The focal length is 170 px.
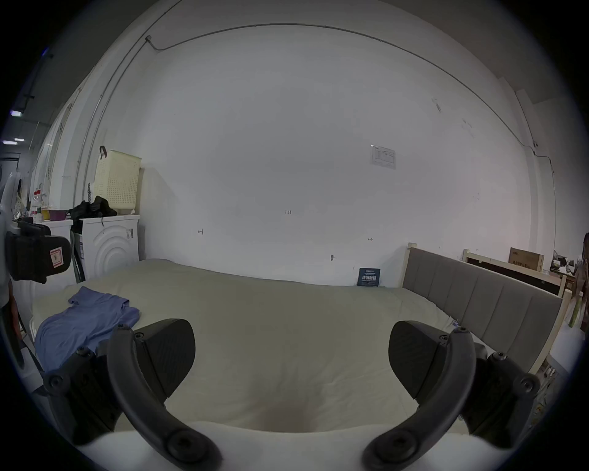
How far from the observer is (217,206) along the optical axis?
1177 millimetres

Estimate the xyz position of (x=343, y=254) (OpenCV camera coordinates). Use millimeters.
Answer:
(353, 133, 1215)

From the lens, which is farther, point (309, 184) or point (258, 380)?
point (309, 184)

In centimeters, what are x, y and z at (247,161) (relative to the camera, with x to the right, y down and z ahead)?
(-33.4, -53.4, 114.7)

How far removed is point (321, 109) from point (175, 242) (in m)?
1.556

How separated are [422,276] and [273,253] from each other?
1.031 meters

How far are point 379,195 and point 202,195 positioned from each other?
1316 mm

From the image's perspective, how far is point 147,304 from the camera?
547 mm

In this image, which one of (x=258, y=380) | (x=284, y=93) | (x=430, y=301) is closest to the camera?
(x=258, y=380)

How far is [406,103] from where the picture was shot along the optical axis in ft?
3.539

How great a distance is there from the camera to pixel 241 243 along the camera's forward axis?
1200 mm

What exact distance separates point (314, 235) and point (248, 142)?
831 mm

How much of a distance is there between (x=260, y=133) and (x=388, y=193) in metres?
1.055

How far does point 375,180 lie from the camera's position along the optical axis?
3.821ft

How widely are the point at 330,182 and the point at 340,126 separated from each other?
1.531 feet

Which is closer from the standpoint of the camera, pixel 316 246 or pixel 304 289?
pixel 304 289

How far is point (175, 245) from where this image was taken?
47.32 inches

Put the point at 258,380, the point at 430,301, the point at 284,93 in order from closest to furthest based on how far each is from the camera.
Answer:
the point at 258,380
the point at 430,301
the point at 284,93

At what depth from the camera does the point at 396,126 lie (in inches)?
43.78

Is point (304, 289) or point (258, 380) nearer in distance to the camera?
point (258, 380)

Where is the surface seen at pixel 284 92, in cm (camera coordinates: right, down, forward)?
(-7.7, -114.5, 108.2)

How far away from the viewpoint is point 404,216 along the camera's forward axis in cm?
119.0

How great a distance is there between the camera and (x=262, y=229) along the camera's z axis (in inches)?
46.93
